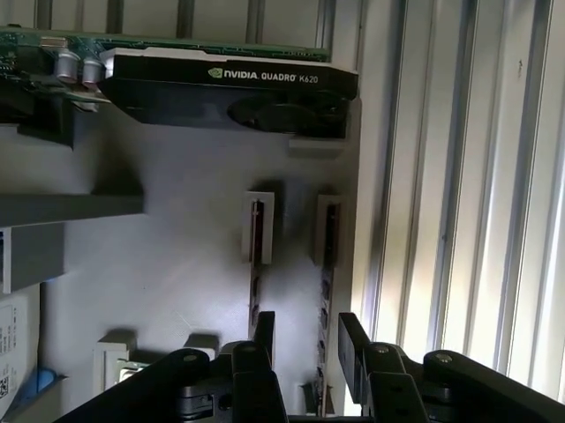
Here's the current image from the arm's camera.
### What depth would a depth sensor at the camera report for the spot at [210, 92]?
about 11.9 cm

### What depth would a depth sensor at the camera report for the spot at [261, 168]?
about 18.8 cm

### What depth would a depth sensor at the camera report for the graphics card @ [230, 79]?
about 11.5 cm

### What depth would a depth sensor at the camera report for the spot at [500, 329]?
about 20.0 cm

